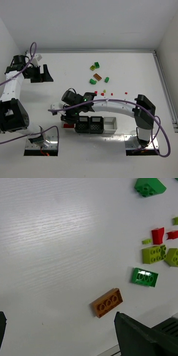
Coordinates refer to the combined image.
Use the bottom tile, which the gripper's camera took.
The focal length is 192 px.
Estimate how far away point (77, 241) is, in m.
0.33
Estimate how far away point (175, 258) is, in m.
0.42
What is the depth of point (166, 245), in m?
0.43
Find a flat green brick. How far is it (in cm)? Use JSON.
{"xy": [145, 276], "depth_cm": 40.4}
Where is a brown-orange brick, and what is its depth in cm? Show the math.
Position in the image: (108, 302)
Endpoints: (92, 312), (120, 293)
Size in pixels = √((120 - 92)² + (312 - 293)²) = 34 px
Actual size ≈ 6.8 cm
Depth = focal length × actual size / size in pixels = 192 × 6.8 / 34 = 38.4 cm
